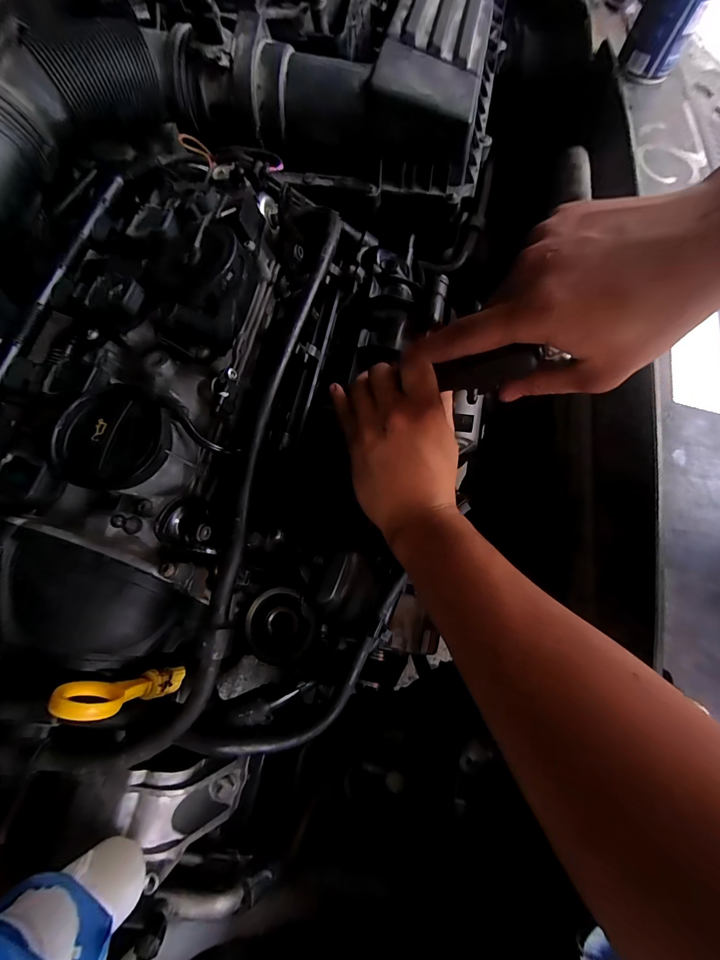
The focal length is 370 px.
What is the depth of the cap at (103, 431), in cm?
28.0
